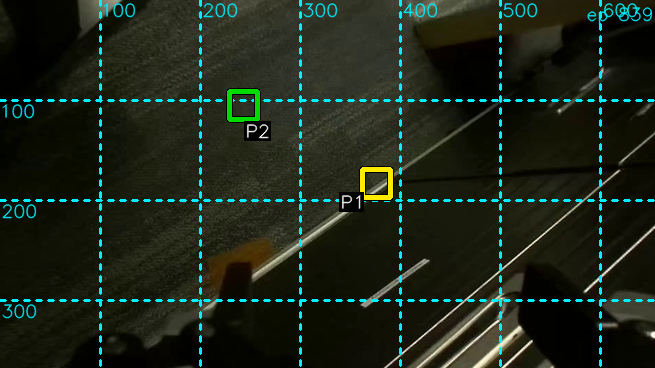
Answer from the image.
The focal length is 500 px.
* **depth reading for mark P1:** 108.1 centimetres
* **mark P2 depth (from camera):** 96.3 centimetres
